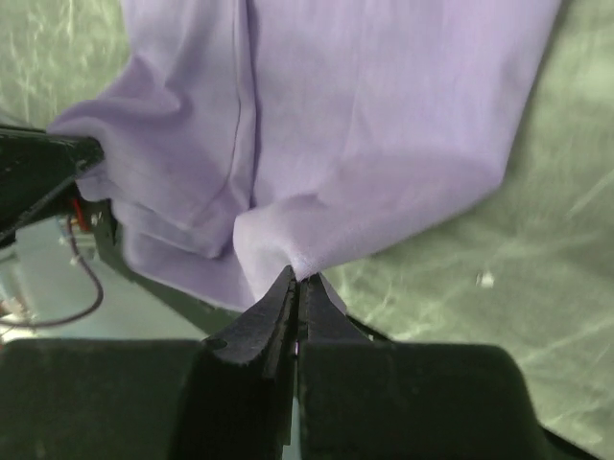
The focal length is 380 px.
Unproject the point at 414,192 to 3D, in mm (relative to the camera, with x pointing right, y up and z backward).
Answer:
(43, 16, -163)

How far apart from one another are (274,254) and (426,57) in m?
0.108

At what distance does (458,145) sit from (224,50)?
148 mm

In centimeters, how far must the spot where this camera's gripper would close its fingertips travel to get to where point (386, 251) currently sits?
8.9

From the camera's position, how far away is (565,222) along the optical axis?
164 millimetres

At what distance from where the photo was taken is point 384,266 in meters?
0.229

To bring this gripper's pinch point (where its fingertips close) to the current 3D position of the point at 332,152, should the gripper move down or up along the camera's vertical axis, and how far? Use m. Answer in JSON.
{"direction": "up", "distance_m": 0.060}

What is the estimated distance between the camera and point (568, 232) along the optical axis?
0.165 meters

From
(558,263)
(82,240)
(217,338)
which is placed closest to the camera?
(217,338)

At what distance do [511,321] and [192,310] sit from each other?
0.952 ft

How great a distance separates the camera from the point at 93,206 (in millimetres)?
403

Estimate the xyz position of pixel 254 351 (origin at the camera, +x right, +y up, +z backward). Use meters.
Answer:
(-0.011, -0.022, -0.068)

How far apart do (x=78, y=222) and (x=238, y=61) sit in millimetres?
339

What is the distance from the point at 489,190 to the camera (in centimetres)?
16.1

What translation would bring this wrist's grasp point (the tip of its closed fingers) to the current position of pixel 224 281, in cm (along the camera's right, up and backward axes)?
(-6.2, -2.1, -13.0)

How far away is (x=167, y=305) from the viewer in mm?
406

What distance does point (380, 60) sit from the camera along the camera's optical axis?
6.94 inches

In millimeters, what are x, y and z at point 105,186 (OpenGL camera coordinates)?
(-141, 28, -253)

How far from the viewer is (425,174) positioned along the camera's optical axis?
0.553 feet

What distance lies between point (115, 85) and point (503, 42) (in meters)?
0.248

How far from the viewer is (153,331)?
18.01 inches

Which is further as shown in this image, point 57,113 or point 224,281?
point 57,113

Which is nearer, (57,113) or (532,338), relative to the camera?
(532,338)

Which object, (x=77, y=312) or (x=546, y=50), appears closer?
(x=546, y=50)

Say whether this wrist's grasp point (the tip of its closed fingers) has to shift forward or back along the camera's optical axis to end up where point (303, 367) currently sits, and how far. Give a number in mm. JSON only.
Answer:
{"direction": "back", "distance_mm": 117}

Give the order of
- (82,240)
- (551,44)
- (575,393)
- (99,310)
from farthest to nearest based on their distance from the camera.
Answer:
(99,310), (82,240), (575,393), (551,44)

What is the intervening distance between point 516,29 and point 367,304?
0.562 feet
